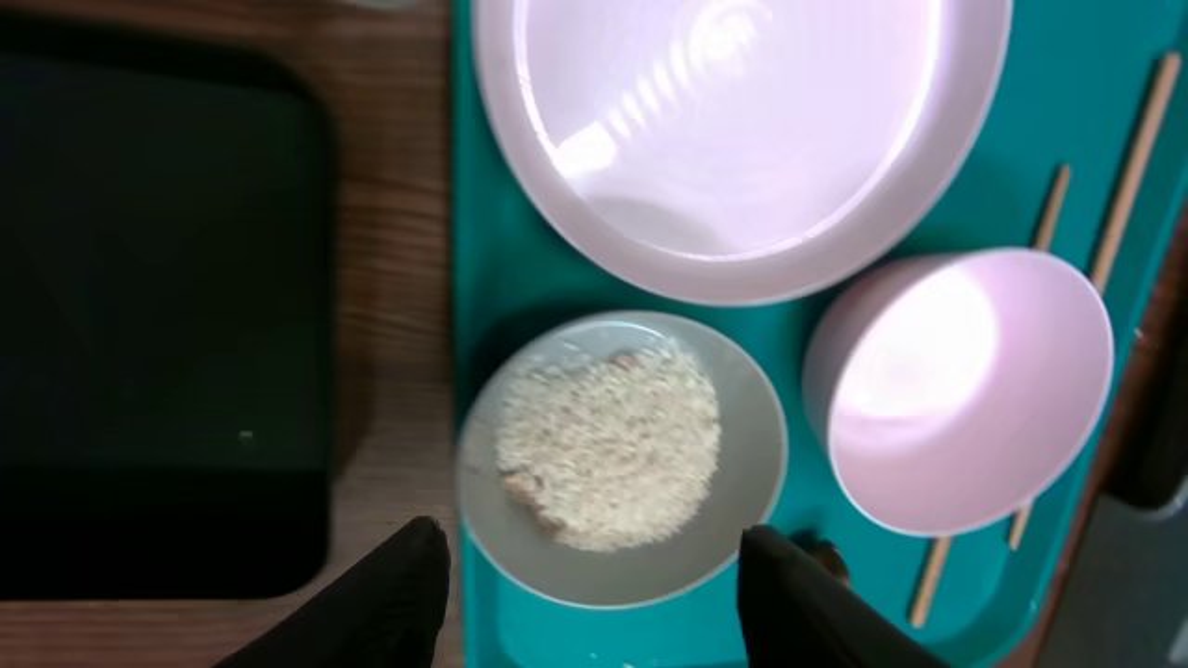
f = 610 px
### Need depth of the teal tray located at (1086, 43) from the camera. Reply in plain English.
Relative to the camera, the teal tray located at (1086, 43) sits at a depth of 24.1 cm.

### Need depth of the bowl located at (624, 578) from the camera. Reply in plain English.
Relative to the camera, the bowl located at (624, 578) sits at a depth of 24.3 cm.

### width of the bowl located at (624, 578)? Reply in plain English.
The true width of the bowl located at (624, 578) is 11.9 cm.

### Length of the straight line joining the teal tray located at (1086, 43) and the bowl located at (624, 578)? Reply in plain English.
The real-world distance between the teal tray located at (1086, 43) and the bowl located at (624, 578) is approximately 28.6 cm.

